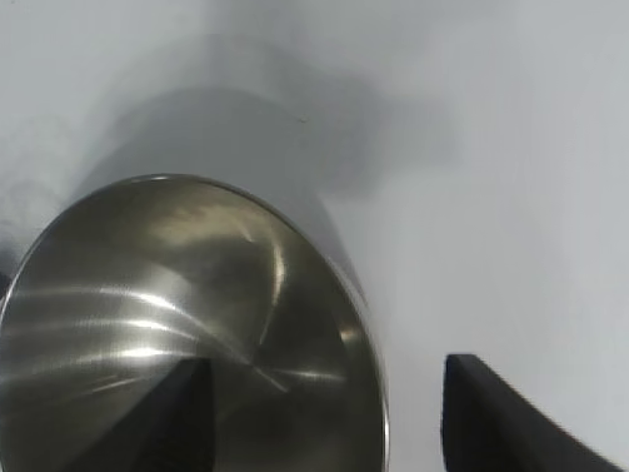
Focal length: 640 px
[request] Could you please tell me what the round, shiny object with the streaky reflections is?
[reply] It looks like a metal bowl.
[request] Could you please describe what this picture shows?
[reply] A shiny, round metal bowl sits on a pale, smooth surface, with two dark, blurry gripper fingers visible at the bottom edge.
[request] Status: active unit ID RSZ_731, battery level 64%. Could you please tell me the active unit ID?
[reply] It is RSZ_731.
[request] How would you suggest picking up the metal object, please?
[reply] Grip it gently but firmly by its rim, as the smooth metal could slip.
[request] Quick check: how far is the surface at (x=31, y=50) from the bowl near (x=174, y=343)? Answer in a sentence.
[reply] The real-world distance between the surface at (x=31, y=50) and the bowl near (x=174, y=343) is approximately 226 millimeters.
